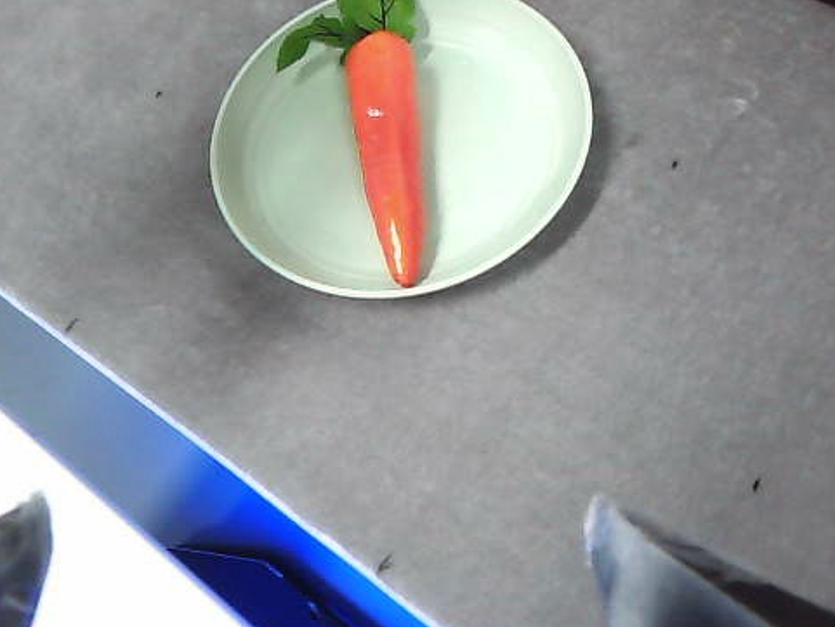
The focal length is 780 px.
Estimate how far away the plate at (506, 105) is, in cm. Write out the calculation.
True size ≈ 19.7 cm
Edges: (213, 190), (588, 90)
Apparent size = √((588 − 213)² + (190 − 90)²) = 388 px
Depth = focal length × true size / apparent size = 780 × 19.7 / 388 = 39.6 cm
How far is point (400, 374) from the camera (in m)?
0.385
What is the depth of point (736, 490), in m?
0.333
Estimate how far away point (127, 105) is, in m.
0.485
